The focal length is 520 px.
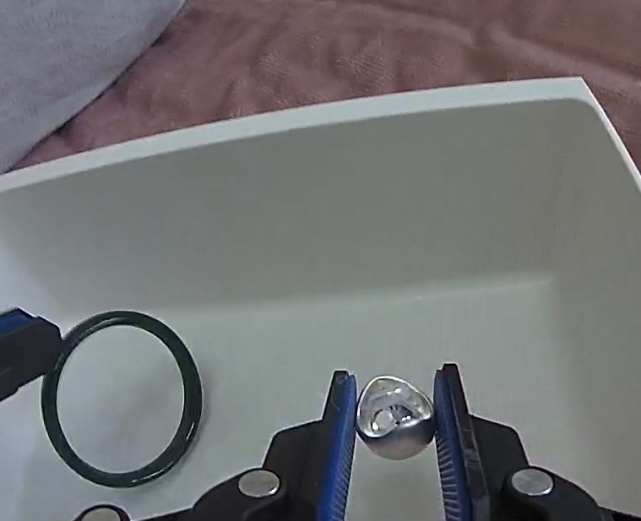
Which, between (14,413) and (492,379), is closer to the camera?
(492,379)

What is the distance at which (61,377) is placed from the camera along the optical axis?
0.26 meters

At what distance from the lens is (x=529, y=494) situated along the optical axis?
7.0 centimetres

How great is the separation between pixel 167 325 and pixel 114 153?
0.324 feet

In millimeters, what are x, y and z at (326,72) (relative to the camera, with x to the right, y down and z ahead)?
(2, -133, 352)

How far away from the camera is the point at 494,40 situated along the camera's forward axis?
1.046ft

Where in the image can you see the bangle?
[122, 398]

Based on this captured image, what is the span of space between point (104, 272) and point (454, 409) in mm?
208

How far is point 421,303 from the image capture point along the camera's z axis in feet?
0.78

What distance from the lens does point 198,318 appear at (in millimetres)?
264

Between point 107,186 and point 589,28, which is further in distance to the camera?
point 589,28

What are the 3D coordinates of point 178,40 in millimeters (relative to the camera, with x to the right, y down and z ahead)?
(-144, -211, 461)

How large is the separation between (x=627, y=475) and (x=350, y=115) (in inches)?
6.23

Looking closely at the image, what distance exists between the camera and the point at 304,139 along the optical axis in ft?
0.62

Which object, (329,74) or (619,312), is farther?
(329,74)

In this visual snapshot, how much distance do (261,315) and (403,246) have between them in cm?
8.0

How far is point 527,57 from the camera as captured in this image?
298mm

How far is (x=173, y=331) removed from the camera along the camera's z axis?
26.2 centimetres
